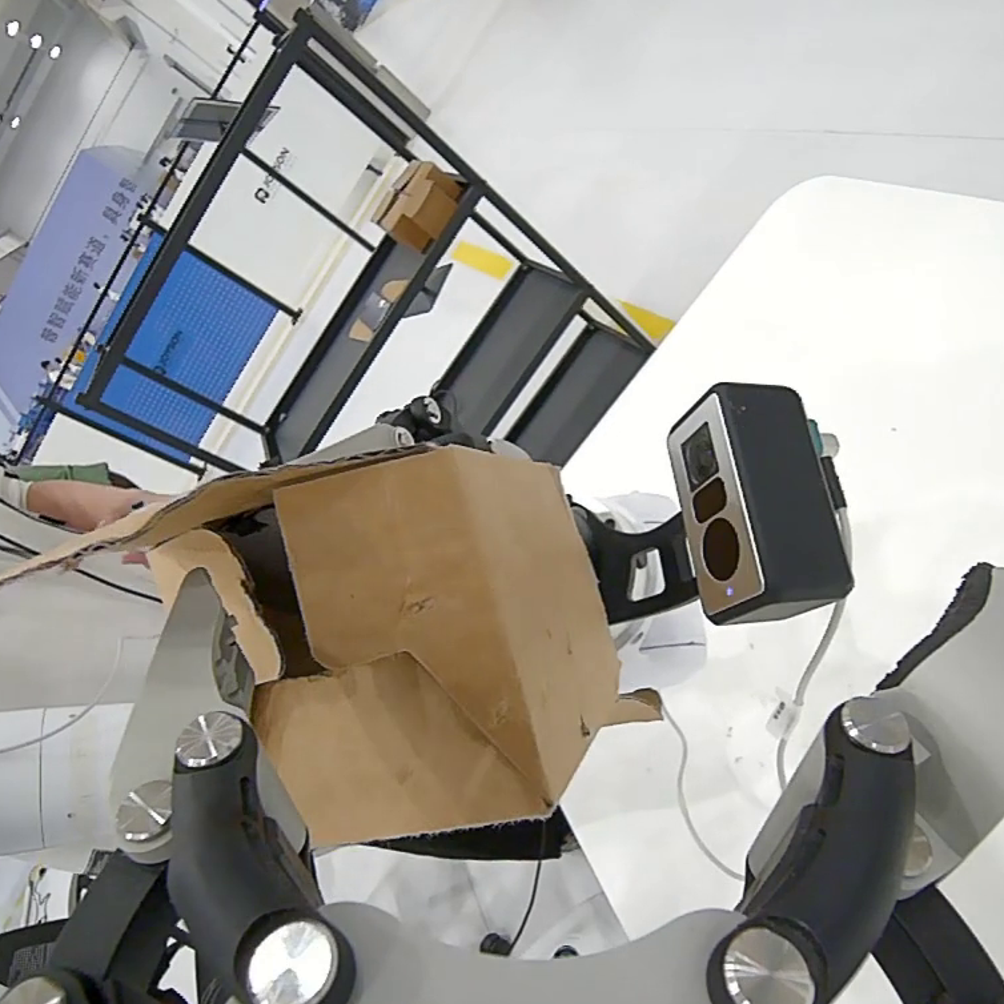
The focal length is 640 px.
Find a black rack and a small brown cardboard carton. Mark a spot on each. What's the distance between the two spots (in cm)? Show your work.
Black rack: at (603, 361), depth ≈ 164.6 cm
Small brown cardboard carton: at (438, 683), depth ≈ 13.4 cm
Gap in the image plane ≈ 49.6 cm
Depth gap = 164.6 - 13.4 = 151.2 cm
Straight-line distance = √(gap in the image plane² + depth gap²) = √(49.6² + 151.2²) = 159.1 cm
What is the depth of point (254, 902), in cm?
6.7
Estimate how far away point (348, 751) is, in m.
0.139
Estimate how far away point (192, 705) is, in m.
0.096
